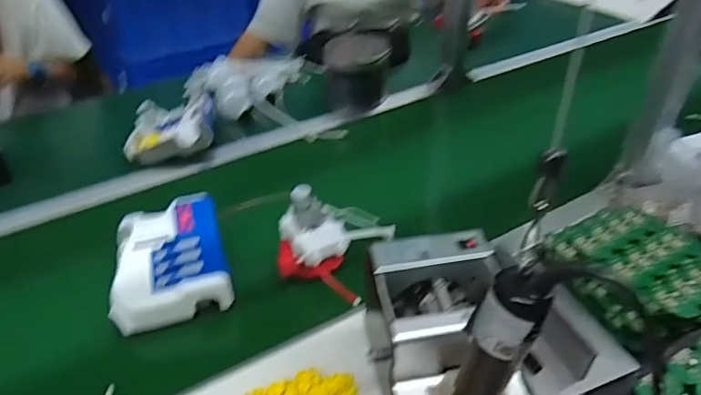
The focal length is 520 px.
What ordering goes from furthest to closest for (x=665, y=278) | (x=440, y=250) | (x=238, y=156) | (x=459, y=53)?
(x=459, y=53)
(x=238, y=156)
(x=665, y=278)
(x=440, y=250)

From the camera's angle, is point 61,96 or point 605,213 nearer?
point 605,213

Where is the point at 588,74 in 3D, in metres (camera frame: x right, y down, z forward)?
(0.612, -0.317, 1.334)

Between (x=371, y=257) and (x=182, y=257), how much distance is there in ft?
0.88

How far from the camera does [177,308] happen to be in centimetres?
62.3

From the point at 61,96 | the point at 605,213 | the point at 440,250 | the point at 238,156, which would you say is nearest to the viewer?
the point at 440,250

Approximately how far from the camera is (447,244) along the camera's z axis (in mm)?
539

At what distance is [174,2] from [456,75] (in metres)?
1.33

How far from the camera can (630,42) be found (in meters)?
1.22

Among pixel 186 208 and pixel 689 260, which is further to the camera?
pixel 186 208

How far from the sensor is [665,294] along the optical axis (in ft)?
1.86

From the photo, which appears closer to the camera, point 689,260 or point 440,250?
point 440,250

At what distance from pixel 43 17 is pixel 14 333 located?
2.304ft

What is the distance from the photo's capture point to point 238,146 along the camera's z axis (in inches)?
37.74

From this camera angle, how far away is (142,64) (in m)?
2.08

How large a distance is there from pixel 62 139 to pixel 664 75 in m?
1.22

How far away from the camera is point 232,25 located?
2.09 metres

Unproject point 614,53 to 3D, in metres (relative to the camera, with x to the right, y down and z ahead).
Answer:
(0.642, -0.352, 1.265)

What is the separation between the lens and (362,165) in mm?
1118

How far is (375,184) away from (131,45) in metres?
1.37

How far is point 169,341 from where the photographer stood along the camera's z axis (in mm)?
804

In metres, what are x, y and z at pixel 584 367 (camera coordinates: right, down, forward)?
(0.256, 0.186, 0.568)

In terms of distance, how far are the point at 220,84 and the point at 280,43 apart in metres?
0.46
